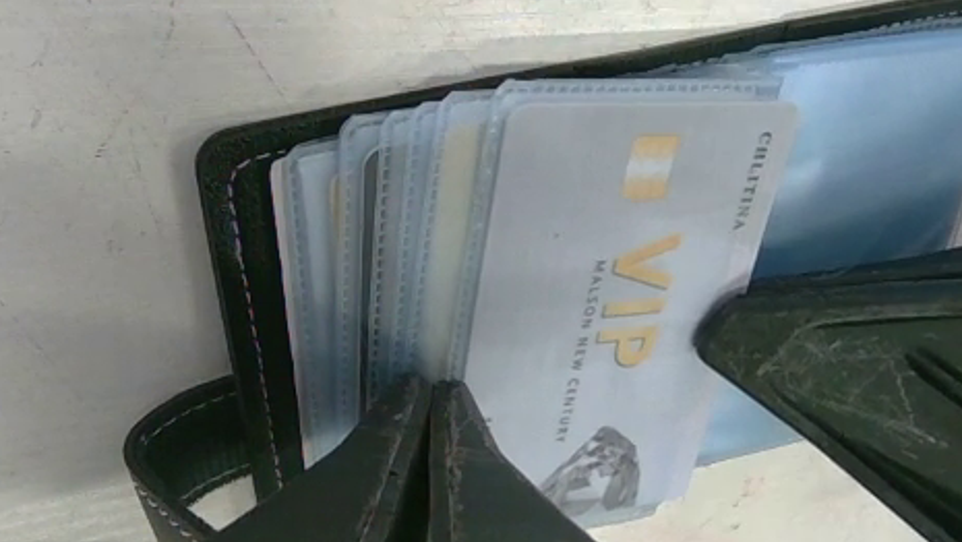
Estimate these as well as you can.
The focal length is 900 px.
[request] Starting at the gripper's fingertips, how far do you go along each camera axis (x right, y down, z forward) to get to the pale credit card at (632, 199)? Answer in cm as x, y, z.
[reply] [3.2, -3.2, -0.6]
